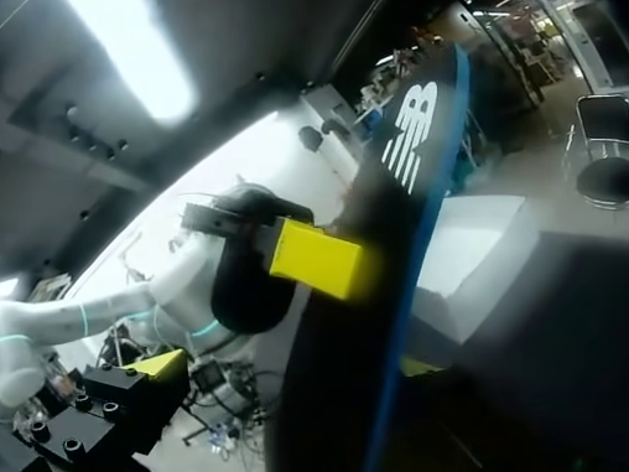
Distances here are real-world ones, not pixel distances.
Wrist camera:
The Euclidean distance from pixel column 485, row 295 to pixel column 72, row 159 measures three hundred sixty-five centimetres.
The photo places pixel column 72, row 159 at a depth of one hundred ninety-nine centimetres.
Measured from the camera, the closer of pixel column 209, row 62 and pixel column 485, row 295 is pixel column 485, row 295.
From the camera, pixel column 129, row 221 is more distant than pixel column 202, row 82 by seventy-five centimetres.
The distance between the lens and pixel column 104, row 279 is three hundred fifty-five centimetres.
The camera sees pixel column 201, row 172 at a depth of four hundred eighteen centimetres.
Measured in 3D, the distance from pixel column 104, row 279 to pixel column 129, row 221 is one hundred eighteen centimetres.
